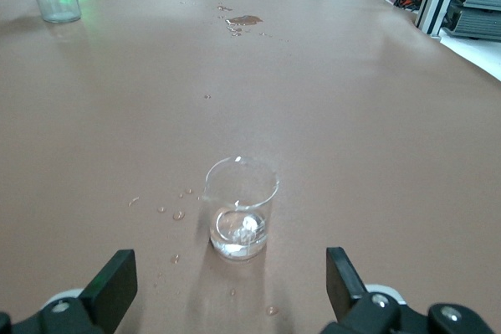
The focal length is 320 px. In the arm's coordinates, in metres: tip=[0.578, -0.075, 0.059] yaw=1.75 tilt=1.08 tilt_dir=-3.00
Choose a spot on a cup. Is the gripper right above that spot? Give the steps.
Cup: pixel (241, 183)
Going straight down, the gripper lands at: (228, 319)
Gap right in the picture ≈ 0.006 m
Gap up in the picture ≈ 0.123 m
Picture right, in the arm's axes = (cos(yaw), sin(yaw)) = (cos(1.75), sin(1.75)) = (-0.178, 0.984)
Picture up, in the arm's axes = (-sin(yaw), cos(yaw)) = (-0.984, -0.178)
Move = gap right × picture right + gap up × picture up = 0.006 × (-0.178, 0.984) + 0.123 × (-0.984, -0.178) = (-0.122, -0.016) m
Target = tip + move = (0.578, -0.075) + (-0.122, -0.016) = (0.456, -0.091) m
Length of the move = √((-0.122)² + (-0.016)²) = 0.123 m
Lined up (within 0.02 m)? 0.123 ≥ 0.02, so no
